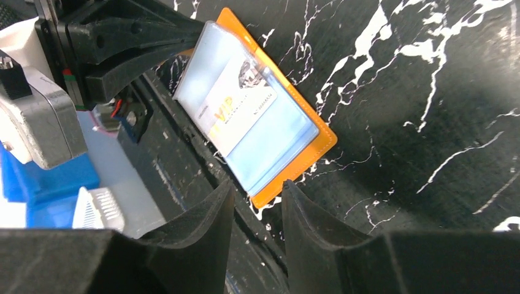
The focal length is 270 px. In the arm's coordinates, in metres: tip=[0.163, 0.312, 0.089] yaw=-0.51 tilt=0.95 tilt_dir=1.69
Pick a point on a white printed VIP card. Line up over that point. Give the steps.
White printed VIP card: at (241, 97)
Going straight down, the gripper lands at: (318, 162)
Error right in the picture ≈ -0.063 m
Error up in the picture ≈ 0.051 m
Picture right, in the arm's axes = (cos(yaw), sin(yaw)) = (cos(-0.51), sin(-0.51)) = (0.873, -0.488)
Picture up, in the arm's axes = (-sin(yaw), cos(yaw)) = (0.488, 0.873)
Move = error right × picture right + error up × picture up = -0.063 × (0.873, -0.488) + 0.051 × (0.488, 0.873) = (-0.030, 0.075) m
Target = tip + move = (0.163, 0.312) + (-0.030, 0.075) = (0.133, 0.387) m
Distance to move = √((-0.030)² + 0.075²) = 0.081 m
Lined up already (within 0.02 m)? 0.081 ≥ 0.02, so no
